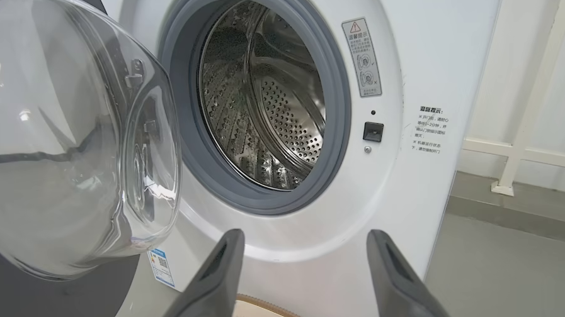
the printed notice at pixel (429, 137) width (real):
3.2 centimeters
the printed notice at pixel (429, 137) overall length:
4.8 centimeters
the white railing z-depth:
94.4 centimeters
viewer distance to the printed notice at pixel (429, 137):
31.8 centimeters
